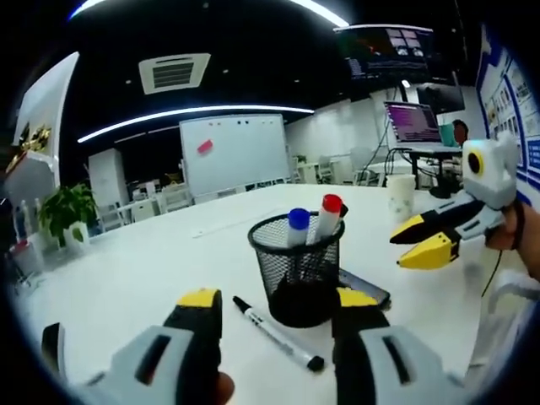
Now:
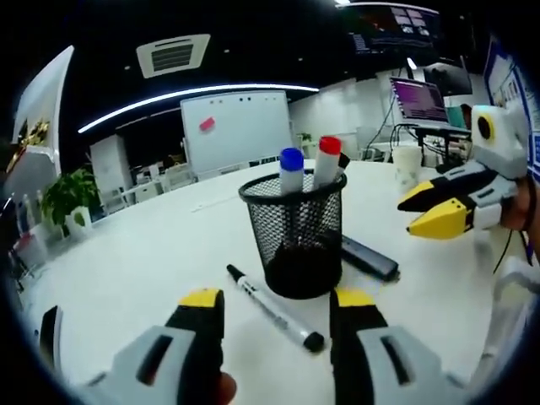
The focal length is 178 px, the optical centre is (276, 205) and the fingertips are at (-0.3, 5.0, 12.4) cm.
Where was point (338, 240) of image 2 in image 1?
[336, 272]
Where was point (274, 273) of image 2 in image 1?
[278, 304]
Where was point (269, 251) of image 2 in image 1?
[275, 287]
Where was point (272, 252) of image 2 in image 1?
[276, 284]
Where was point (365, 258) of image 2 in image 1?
[360, 289]
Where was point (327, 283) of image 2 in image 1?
[327, 312]
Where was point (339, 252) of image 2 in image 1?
[337, 284]
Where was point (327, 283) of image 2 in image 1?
[327, 311]
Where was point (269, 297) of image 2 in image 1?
[275, 327]
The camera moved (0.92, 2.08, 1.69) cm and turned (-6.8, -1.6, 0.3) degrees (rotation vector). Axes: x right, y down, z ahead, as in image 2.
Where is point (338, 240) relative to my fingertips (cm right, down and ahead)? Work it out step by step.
In image 1: (336, 272)
Lens distortion: too large to triangulate
Depth by eye ≈ 13.7 cm
Right of the camera ≈ 5.1 cm
Down from the camera ≈ 2.8 cm
Offset = (right, down, depth) − fingertips = (5.1, 2.8, 13.7) − (-0.3, 5.0, 12.4) = (5.4, -2.2, 1.3) cm
If I closed now, would that point be between the fingertips? no
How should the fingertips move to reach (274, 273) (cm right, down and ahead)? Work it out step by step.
In image 1: (278, 304)
Lens distortion: too large to triangulate
Depth by eye ≈ 14.3 cm
Right of the camera ≈ -0.2 cm
Down from the camera ≈ 5.8 cm
Offset = (right, down, depth) − fingertips = (-0.2, 5.8, 14.3) − (-0.3, 5.0, 12.4) = (0.1, 0.8, 1.9) cm
If I closed now, would that point be between the fingertips? no
